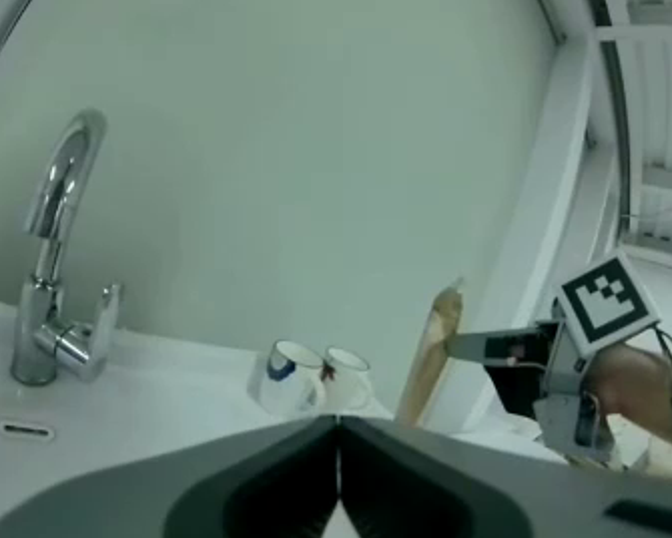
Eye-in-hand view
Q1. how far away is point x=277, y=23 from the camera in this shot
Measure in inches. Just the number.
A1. 17.8

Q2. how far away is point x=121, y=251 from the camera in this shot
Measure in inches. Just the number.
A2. 16.4

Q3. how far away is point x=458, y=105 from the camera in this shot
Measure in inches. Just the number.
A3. 31.4

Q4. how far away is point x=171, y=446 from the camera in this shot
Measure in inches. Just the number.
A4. 10.8

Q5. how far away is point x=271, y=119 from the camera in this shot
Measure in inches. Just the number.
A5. 19.8

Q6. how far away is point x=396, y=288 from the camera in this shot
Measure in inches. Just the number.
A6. 32.8

